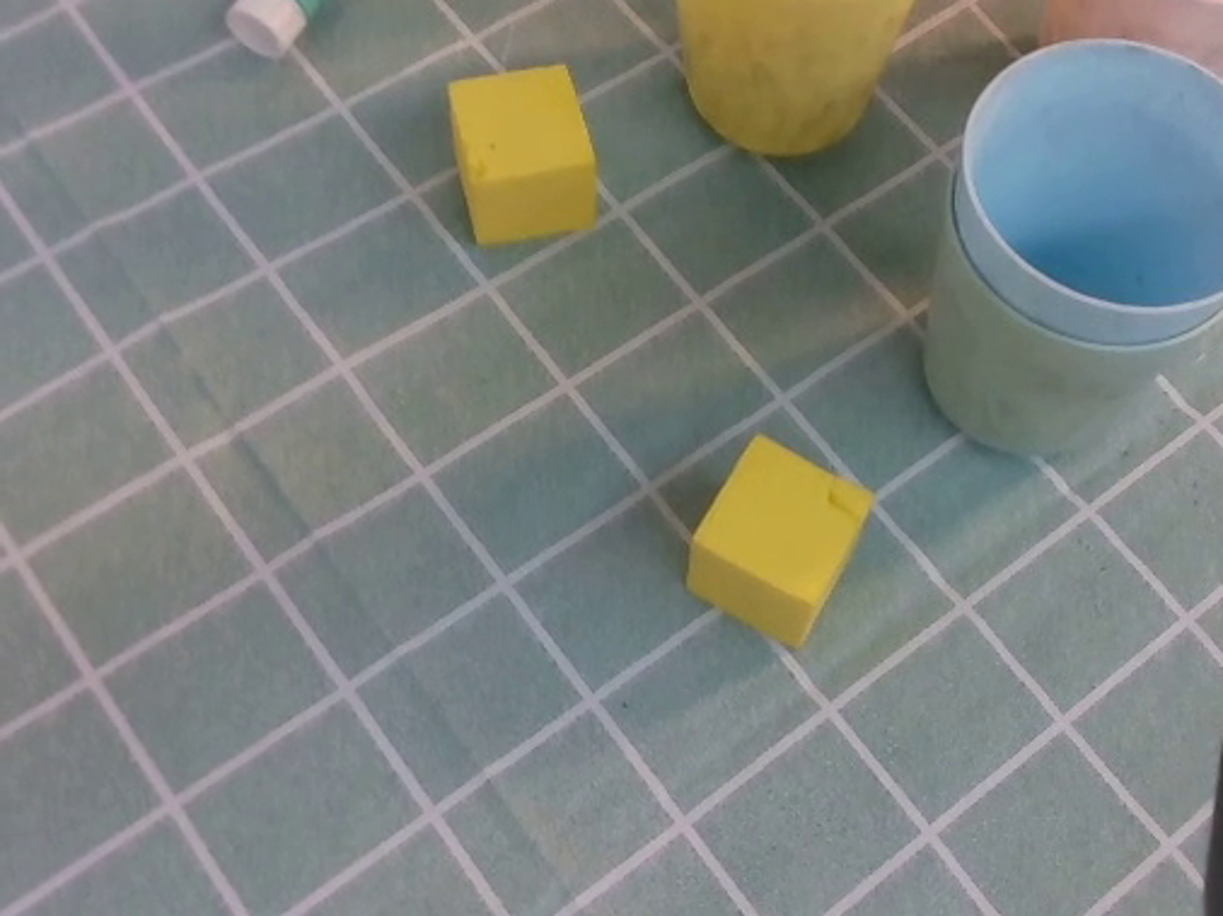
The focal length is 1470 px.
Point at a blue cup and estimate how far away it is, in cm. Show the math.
Location: (1117, 194)
Edges: (1005, 299), (1222, 82)
Span in the image = √((1222 − 1005)² + (299 − 82)²) = 307 px
Real span ≈ 7.7 cm
Depth = focal length × real span ÷ span in the image = 1470 × 7.7 ÷ 307 = 36.9 cm
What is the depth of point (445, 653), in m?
0.385
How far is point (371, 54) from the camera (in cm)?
46.7
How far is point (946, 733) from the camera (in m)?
0.388
